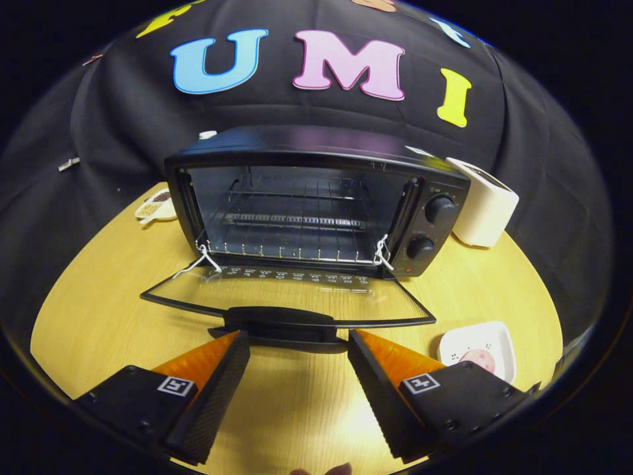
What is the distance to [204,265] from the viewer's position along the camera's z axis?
290 mm

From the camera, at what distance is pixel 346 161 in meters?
0.187

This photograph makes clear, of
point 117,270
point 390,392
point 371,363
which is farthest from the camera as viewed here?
point 117,270

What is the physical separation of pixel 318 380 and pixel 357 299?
0.134 metres

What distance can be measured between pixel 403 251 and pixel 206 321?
0.282 meters

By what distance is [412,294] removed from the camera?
291 mm

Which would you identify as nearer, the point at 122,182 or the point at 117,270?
the point at 117,270

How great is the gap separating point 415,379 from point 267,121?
726mm

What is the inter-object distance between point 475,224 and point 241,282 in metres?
0.483

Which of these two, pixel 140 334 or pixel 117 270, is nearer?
pixel 140 334

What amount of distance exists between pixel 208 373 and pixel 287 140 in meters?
0.244

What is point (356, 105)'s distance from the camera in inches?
22.20

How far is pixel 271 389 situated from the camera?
176mm

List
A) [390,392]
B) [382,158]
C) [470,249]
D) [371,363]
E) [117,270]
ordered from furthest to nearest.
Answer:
[470,249] → [117,270] → [382,158] → [371,363] → [390,392]

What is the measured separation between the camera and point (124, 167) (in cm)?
47.8

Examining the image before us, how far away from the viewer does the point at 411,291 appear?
0.973 ft

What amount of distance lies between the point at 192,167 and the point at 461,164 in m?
0.557

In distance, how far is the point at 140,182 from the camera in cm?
54.7

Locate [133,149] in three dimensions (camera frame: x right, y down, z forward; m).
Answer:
(-0.597, -0.352, 0.464)

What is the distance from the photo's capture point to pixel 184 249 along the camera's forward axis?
339 millimetres

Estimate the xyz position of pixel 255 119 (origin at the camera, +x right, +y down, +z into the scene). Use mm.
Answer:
(-180, -426, 559)

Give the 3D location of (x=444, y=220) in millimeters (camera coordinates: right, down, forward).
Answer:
(154, -25, 228)

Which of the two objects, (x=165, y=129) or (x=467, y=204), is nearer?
(x=467, y=204)
